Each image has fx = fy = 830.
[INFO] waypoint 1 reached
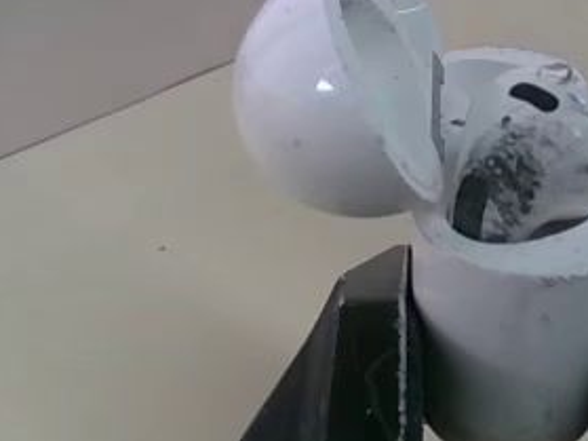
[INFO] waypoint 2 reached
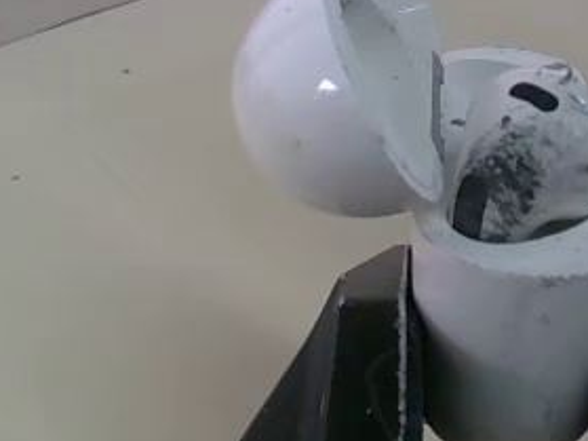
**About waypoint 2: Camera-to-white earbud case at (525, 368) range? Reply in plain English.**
It's 7.0 centimeters away.

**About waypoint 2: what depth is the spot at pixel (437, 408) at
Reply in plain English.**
Depth: 7.9 centimeters.

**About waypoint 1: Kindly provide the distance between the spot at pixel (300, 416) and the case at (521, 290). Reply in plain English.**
It's about 2.0 centimeters.

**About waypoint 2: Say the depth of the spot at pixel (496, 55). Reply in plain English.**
Around 8.1 centimeters.

